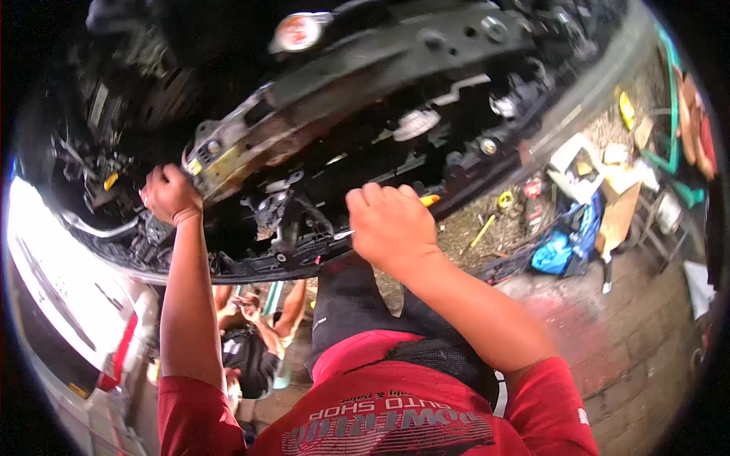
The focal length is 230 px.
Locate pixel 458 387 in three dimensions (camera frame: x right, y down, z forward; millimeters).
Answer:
(136, 233, 273)

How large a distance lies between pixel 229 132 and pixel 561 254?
5.492ft

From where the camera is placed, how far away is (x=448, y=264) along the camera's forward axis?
0.294 meters

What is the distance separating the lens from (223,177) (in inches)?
12.00

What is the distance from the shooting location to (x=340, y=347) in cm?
47.5

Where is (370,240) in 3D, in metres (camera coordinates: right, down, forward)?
(0.004, 0.012, 0.293)

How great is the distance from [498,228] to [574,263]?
658mm

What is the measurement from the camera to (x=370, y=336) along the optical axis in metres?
0.463

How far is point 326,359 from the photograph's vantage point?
46.9cm

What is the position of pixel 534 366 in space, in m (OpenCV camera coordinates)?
(0.224, 0.181, 0.212)

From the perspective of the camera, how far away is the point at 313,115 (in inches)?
9.67

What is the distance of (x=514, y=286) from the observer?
4.700ft

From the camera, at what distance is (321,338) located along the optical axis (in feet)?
1.720

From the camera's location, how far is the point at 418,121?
0.259 meters

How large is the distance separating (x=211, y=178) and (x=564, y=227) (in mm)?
1681
